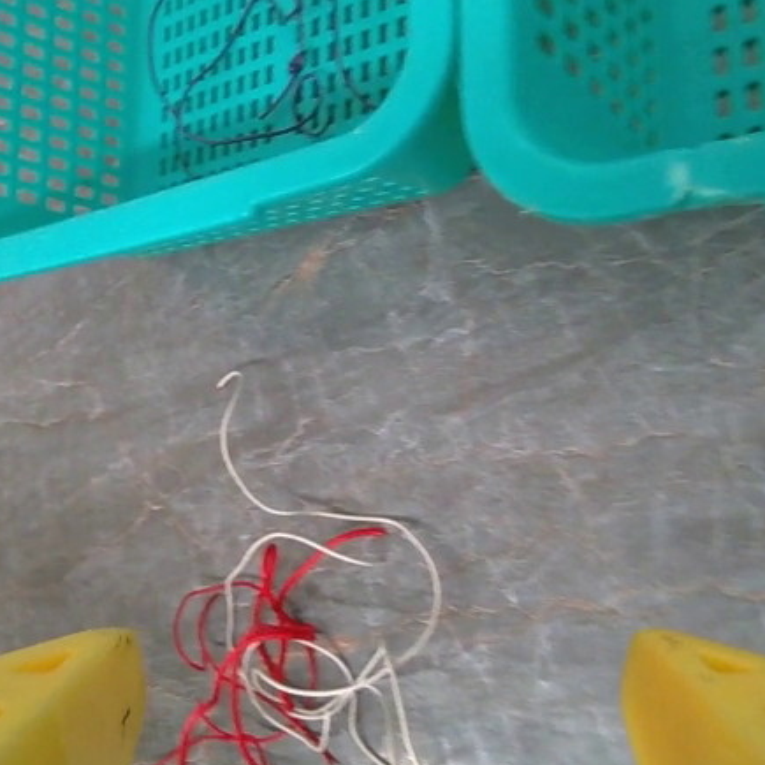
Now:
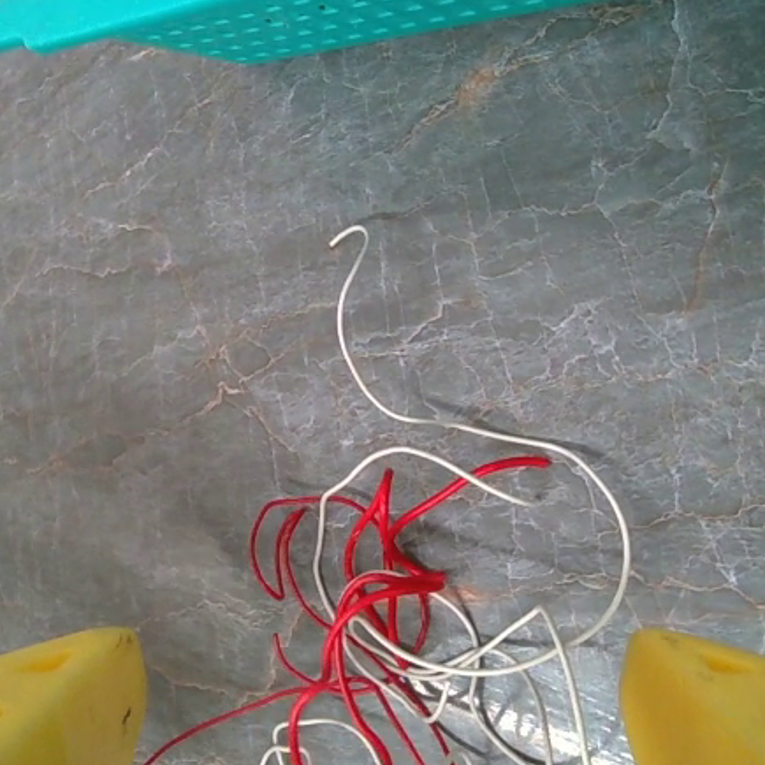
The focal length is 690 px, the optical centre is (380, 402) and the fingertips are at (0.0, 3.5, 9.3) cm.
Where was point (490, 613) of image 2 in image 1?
[360, 656]
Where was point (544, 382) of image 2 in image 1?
[375, 473]
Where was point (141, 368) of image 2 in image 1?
[81, 498]
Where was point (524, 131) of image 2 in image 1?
[344, 294]
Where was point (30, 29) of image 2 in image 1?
out of view
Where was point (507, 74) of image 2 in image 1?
[328, 256]
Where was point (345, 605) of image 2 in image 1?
[250, 662]
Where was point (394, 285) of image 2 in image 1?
[268, 412]
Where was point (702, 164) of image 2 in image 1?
[456, 310]
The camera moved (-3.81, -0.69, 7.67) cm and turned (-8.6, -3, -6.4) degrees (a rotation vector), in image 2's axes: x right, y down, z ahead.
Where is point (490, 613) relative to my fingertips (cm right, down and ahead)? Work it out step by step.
Match in image 1: (360, 656)
Lens distortion: small
With the camera's turn undone = (360, 656) rotated by (8.6, 3, 6.4) degrees = (375, 542)
Parallax in x = 375 - 490 = -115 px
Pixels from centre = 375 - 380 = -5 px
Depth = (focal length * move right - pixels from centre * move ahead) / parallax = (690 * (-3.81) - (-5) * 7.67) / (-115) = (-2628.9 - (-38.35)) / (-115) = -2590.55 / (-115) = 22.5 cm
Right of the camera = (x - centre x) * depth / focal length = (490 - 380) * 22.5 / 690 = 3.6 cm
Down from the camera = (y - centre y) * depth / focal length = (613 - 402) * 22.5 / 690 = 6.9 cm
Offset = (right, down, depth) - fingertips = (3.6, 6.9, 22.5) - (0.0, 3.5, 9.3) = (3.6, 3.4, 13.2) cm
Between the fingers? no
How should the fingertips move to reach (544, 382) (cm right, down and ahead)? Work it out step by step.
Match in image 1: (375, 473)
Lens distortion: small
With the camera's turn undone = (375, 473) rotated by (8.6, 3, 6.4) degrees = (409, 370)
Parallax in x = 409 - 544 = -135 px
Pixels from centre = 409 - 380 = 29 px
Depth = (focal length * move right - pixels from centre * move ahead) / parallax = (690 * (-3.81) - 29 * 7.67) / (-135) = (-2628.9 - 222.43) / (-135) = -2851.33 / (-135) = 21.1 cm
Right of the camera = (x - centre x) * depth / focal length = (544 - 380) * 21.1 / 690 = 5.0 cm
Down from the camera = (y - centre y) * depth / focal length = (382 - 402) * 21.1 / 690 = -0.6 cm
Offset = (right, down, depth) - fingertips = (5.0, -0.6, 21.1) - (0.0, 3.5, 9.3) = (5.0, -4.1, 11.8) cm
Between the fingers? no
